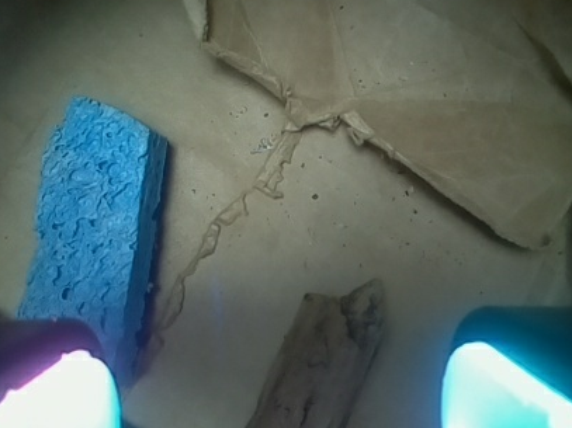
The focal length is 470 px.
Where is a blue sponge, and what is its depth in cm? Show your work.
Location: (96, 232)
Opposite edges: (37, 231), (155, 250)
Size in pixels = sqrt((155 - 37)^2 + (250 - 231)^2) = 120 px
Physical size ≈ 3.0 cm
Depth = focal length * physical size / size in pixels = 470 * 3.0 / 120 = 11.8 cm
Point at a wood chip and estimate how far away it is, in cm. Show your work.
Location: (307, 399)
Opposite edges: (269, 373), (351, 413)
Size in pixels = sqrt((351 - 269)^2 + (413 - 373)^2) = 91 px
Physical size ≈ 2.5 cm
Depth = focal length * physical size / size in pixels = 470 * 2.5 / 91 = 12.9 cm
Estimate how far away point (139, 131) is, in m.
0.119
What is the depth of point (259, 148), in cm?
13.8
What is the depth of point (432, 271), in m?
0.137
